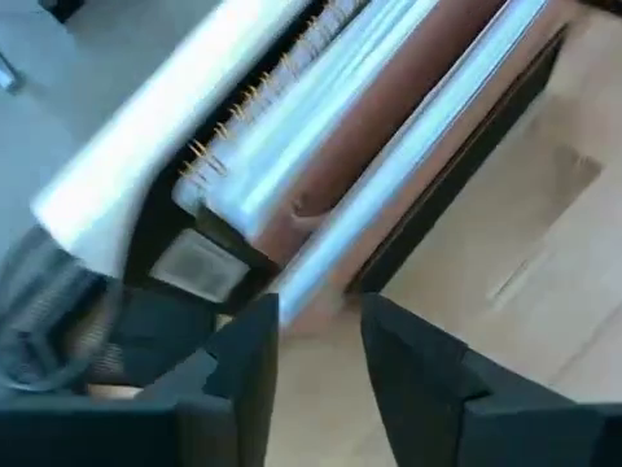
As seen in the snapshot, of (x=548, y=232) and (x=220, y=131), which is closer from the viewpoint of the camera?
(x=220, y=131)

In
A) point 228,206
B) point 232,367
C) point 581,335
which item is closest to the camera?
point 232,367

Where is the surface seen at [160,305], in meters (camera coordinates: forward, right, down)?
(0.290, -0.107, 0.051)

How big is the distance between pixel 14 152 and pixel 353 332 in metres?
2.056

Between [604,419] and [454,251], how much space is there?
213 mm

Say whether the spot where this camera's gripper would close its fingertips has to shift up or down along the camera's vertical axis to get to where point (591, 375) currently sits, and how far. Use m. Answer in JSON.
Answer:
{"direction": "down", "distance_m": 0.047}

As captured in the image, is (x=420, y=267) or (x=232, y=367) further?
(x=420, y=267)

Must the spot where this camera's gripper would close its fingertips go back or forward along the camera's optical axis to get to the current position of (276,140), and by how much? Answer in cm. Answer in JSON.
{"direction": "forward", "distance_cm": 3.0}

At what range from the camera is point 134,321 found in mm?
292

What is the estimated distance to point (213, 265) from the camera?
0.592ft

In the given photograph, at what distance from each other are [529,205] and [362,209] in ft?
0.430

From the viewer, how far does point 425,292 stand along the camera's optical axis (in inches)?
9.45

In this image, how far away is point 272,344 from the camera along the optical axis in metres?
0.087

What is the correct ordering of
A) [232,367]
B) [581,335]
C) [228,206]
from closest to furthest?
[232,367] → [228,206] → [581,335]

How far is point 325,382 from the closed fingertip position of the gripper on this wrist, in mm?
144

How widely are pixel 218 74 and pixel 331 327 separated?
157 mm

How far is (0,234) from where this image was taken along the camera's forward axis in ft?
5.273

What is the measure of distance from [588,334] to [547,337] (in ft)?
0.059

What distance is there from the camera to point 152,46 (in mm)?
1696

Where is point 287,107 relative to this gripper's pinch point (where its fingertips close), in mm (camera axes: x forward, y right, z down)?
(33, -11, -63)

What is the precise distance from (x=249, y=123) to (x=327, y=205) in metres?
0.042

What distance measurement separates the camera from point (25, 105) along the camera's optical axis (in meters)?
1.839

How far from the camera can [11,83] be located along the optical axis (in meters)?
1.901

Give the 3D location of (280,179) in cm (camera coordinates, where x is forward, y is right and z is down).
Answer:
(13.6, -1.0, -1.7)

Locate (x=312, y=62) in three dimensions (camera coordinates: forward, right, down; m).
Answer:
(0.147, 0.000, -0.060)

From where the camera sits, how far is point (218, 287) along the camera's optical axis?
191mm
